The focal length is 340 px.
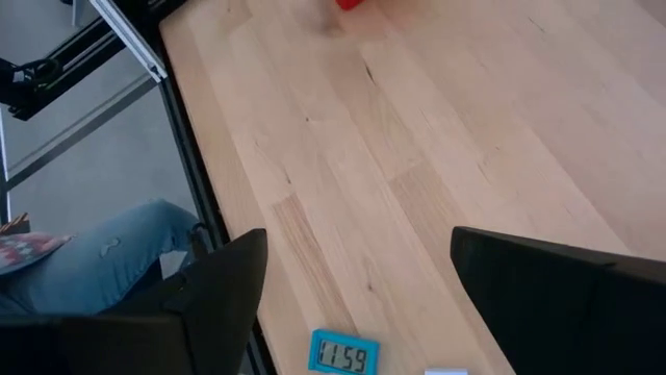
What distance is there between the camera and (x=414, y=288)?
0.32 meters

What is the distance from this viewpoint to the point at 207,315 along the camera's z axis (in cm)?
6.8

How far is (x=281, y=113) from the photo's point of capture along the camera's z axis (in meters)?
0.41

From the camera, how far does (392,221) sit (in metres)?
0.34

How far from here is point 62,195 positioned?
5.498 feet

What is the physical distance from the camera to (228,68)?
45.5 cm

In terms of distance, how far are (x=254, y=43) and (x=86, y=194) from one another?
1.61 metres

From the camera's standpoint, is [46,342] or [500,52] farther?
[500,52]

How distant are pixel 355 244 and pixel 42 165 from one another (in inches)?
84.06

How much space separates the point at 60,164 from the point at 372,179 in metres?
2.01

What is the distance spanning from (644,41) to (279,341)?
0.45 m

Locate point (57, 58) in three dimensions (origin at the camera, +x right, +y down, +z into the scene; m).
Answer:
(-0.452, -0.210, 0.552)

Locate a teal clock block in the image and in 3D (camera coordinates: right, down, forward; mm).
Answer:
[346,353], at (13, 154, 310)

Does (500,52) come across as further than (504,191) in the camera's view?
Yes

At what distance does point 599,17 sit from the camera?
31.9 centimetres

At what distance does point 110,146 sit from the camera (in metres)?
1.65

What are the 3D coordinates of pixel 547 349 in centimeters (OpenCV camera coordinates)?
(4.4, 3.3, 6.8)

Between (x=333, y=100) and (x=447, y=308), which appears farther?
(x=333, y=100)
